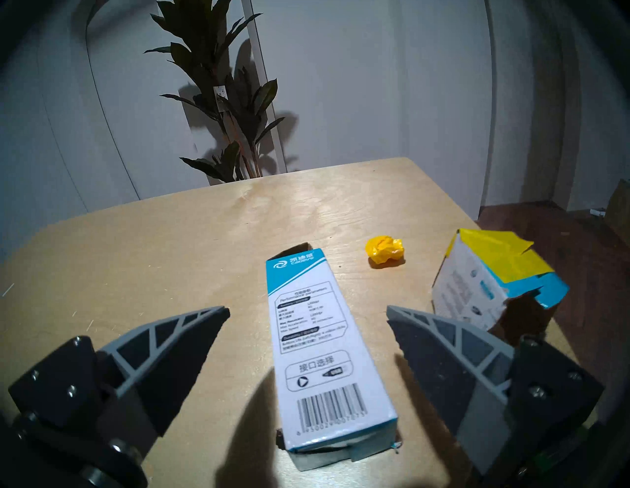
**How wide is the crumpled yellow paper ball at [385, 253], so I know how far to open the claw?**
3.3 centimeters

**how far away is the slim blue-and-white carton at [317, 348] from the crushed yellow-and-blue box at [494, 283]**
9.1 centimeters

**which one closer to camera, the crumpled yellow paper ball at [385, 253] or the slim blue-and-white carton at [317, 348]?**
The slim blue-and-white carton

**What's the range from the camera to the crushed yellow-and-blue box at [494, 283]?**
10.5 centimeters

